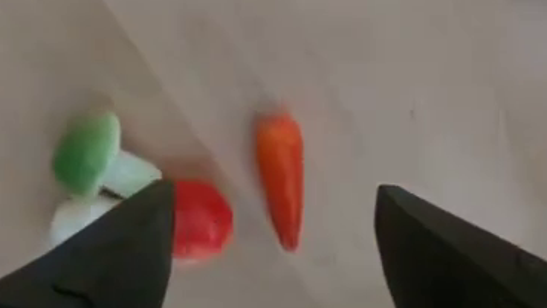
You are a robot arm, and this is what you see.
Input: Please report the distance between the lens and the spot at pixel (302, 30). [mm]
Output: Around 149 mm.
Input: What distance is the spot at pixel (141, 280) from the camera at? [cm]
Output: The camera is 7.8 cm from the spot at pixel (141, 280).
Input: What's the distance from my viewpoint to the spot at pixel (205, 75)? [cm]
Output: Maybe 15.4 cm.
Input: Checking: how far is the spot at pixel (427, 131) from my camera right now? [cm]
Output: Somewhere near 17.0 cm.
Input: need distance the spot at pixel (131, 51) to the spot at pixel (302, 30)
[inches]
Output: Around 2.1 in, point to point.
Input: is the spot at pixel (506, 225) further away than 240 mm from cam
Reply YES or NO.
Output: NO
